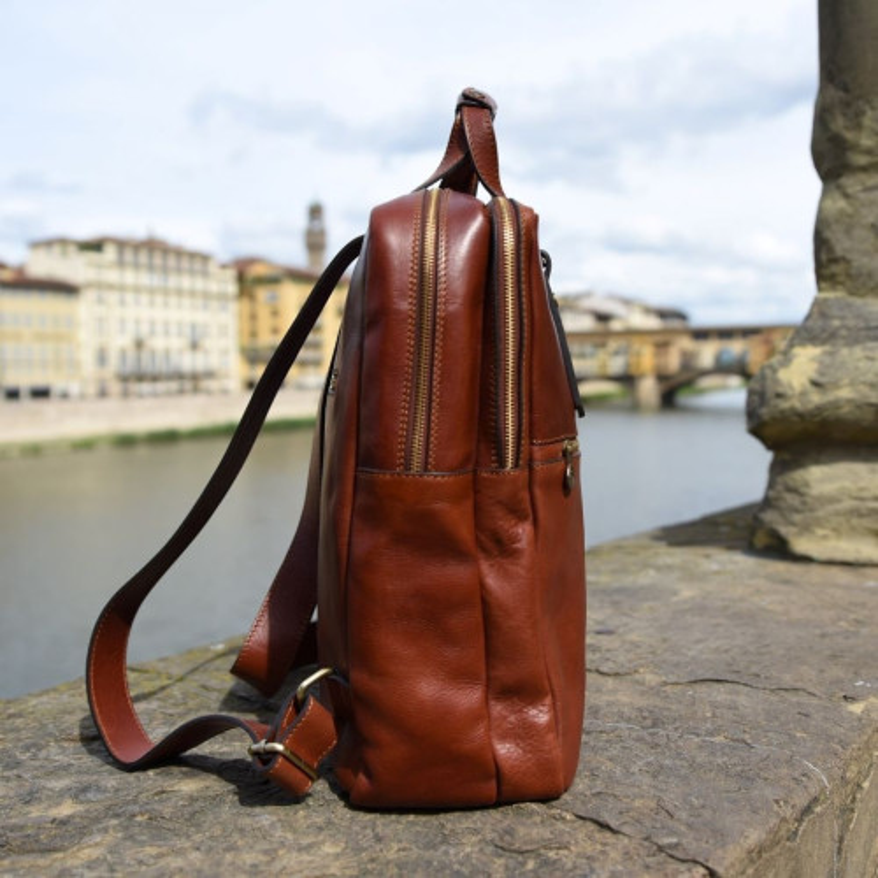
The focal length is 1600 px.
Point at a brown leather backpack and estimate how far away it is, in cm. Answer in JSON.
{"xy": [413, 522], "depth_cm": 87.8}
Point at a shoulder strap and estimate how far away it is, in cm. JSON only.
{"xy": [118, 617], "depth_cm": 104.2}
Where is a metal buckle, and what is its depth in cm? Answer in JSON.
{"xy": [281, 752], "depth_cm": 88.8}
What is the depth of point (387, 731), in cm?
88.3
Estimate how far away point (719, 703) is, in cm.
105.5
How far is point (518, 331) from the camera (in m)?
0.89
